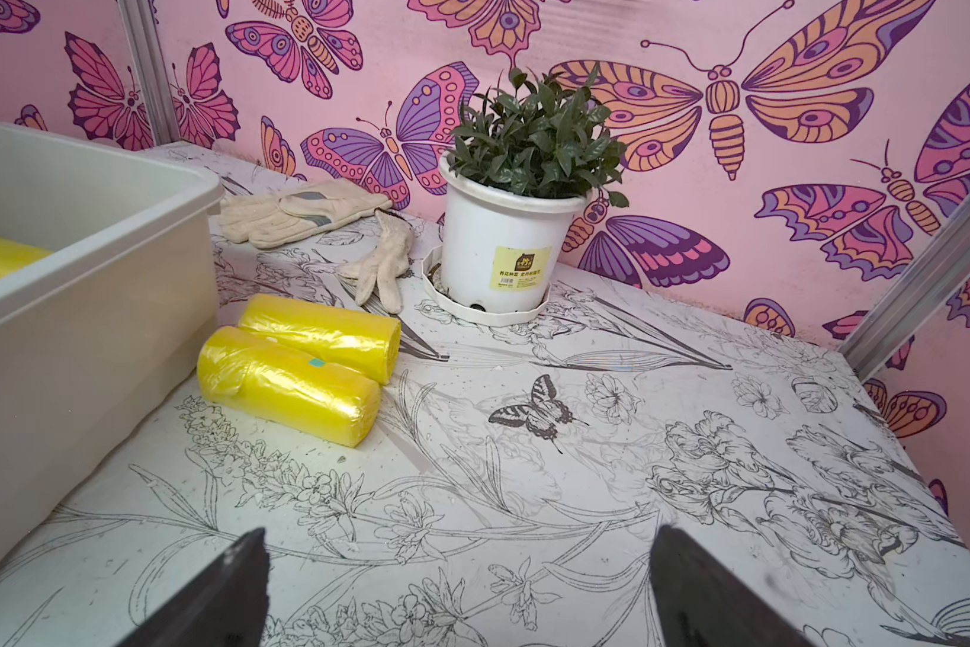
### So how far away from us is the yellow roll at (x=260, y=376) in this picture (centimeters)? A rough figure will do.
29

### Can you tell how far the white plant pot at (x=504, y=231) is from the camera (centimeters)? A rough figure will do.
40

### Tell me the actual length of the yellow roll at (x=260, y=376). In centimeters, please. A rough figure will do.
14

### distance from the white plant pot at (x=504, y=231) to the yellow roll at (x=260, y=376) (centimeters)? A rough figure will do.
25

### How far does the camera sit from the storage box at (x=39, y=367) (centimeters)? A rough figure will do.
20

